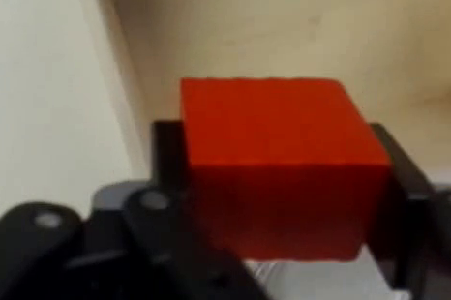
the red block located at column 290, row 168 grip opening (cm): 4.0
